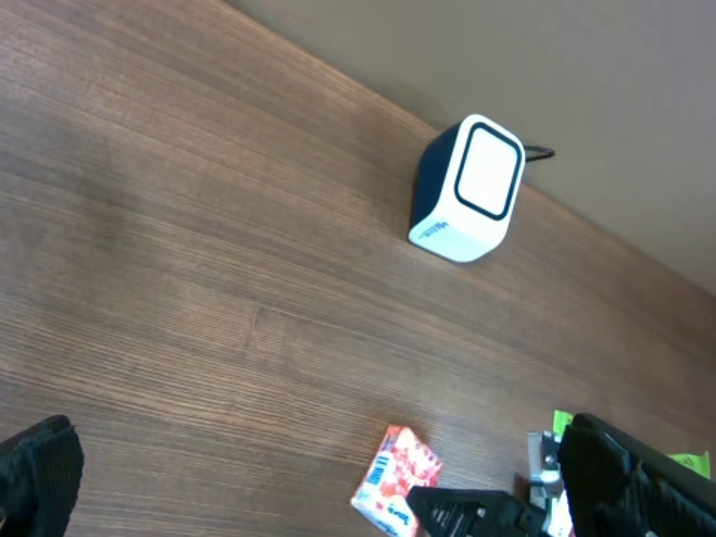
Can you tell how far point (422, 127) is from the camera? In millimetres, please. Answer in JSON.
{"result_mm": 567}
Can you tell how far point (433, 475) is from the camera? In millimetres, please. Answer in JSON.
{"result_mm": 420}
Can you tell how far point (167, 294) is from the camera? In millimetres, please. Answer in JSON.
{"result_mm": 352}
